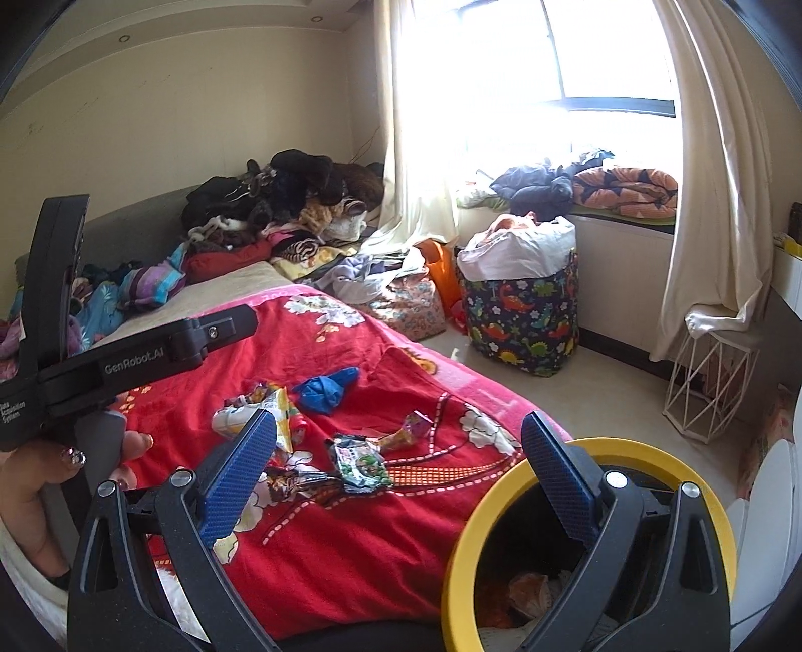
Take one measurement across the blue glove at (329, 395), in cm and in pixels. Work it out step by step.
True span: about 4.6 cm
Endpoints: (324, 375), (334, 410)
Span in pixels = sqrt((334 - 324)^2 + (410 - 375)^2) = 36 px
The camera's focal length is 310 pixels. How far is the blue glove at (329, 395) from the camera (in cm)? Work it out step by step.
Distance = focal length * true span / span in pixels = 310 * 4.6 / 36 = 39.6 cm
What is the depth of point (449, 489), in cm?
25.2
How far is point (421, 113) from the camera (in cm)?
153.6
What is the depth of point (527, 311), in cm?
109.4
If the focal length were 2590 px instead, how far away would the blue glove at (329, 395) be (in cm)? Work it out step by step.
Distance = focal length * true span / span in pixels = 2590 * 4.6 / 36 = 330.9 cm
